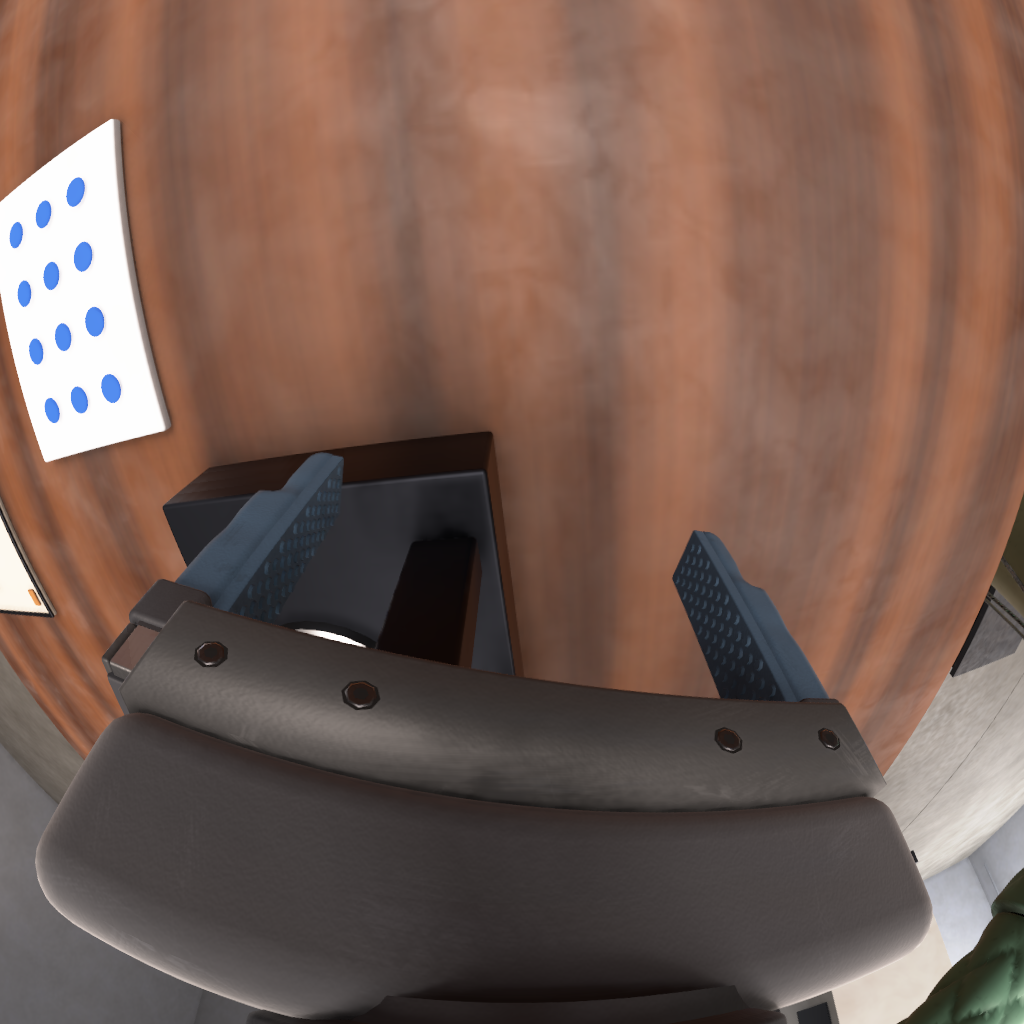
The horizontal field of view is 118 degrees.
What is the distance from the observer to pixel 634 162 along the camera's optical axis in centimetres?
16.0

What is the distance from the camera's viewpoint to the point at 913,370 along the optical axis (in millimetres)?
192

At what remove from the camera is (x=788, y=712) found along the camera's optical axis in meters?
0.068

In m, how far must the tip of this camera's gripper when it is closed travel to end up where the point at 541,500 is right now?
0.080

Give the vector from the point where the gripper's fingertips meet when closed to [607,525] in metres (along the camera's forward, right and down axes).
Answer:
(0.084, 0.044, 0.004)

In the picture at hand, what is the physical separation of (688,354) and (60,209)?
1.070 feet

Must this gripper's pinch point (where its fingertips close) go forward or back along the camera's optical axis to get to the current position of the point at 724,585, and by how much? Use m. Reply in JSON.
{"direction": "back", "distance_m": 0.026}

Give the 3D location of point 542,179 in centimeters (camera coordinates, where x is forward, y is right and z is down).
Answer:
(16.5, 1.2, -13.0)

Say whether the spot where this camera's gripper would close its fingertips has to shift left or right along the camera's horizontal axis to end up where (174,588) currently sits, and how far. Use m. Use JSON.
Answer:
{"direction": "left", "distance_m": 0.062}

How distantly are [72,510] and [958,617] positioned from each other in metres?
0.644

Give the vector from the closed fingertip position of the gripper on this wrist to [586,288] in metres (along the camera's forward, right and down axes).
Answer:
(0.033, 0.028, -0.093)

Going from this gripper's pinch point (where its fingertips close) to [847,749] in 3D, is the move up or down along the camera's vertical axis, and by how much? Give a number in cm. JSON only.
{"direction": "down", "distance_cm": 3.5}

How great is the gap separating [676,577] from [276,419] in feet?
0.609

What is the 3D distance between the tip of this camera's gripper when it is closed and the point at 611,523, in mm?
95

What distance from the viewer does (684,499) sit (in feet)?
0.753

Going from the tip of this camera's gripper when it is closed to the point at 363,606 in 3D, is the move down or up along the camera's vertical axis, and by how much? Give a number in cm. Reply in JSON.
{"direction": "down", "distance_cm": 3.8}

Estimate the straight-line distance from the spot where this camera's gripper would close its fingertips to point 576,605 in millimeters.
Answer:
121

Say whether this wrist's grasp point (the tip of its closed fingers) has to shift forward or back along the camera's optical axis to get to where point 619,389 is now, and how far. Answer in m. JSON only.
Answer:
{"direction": "forward", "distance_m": 0.053}

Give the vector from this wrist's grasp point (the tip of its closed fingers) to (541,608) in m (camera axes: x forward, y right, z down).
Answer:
(0.108, 0.014, 0.048)

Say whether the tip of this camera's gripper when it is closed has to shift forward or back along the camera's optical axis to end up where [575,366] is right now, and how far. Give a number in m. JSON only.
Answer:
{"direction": "forward", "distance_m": 0.049}
